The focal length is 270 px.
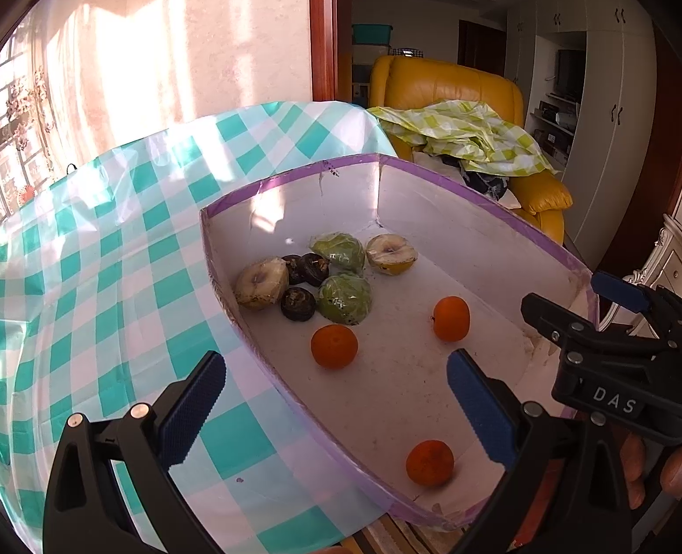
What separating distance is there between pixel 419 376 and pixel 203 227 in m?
0.234

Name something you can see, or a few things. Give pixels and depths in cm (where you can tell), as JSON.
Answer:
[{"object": "teal checked tablecloth", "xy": [96, 261]}, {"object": "cut halves", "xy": [262, 283], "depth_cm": 26.9}, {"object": "green wrapped fruits", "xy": [345, 299], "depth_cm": 26.6}, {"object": "small dark fruits", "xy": [299, 303], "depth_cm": 27.1}, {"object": "white box", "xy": [294, 195], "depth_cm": 30.3}]

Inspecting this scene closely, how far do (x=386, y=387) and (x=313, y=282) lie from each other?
0.135m

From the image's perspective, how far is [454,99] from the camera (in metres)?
0.992

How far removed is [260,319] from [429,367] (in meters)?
0.179

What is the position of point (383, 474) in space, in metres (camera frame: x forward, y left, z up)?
(0.171, -0.034, -0.156)

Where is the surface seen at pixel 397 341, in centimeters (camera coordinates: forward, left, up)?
(26.2, -5.6, -6.4)

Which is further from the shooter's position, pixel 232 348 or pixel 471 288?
pixel 471 288

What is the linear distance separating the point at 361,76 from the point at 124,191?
389.8cm

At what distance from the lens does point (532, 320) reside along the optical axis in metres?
0.125

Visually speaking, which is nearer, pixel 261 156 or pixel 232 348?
pixel 232 348

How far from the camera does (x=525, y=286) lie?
0.240 meters

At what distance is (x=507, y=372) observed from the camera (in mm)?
228

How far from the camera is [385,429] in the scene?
7.84 inches

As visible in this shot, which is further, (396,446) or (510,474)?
(396,446)

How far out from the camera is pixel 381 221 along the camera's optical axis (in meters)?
0.393

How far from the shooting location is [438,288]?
0.313 m

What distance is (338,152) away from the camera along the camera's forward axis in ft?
1.259
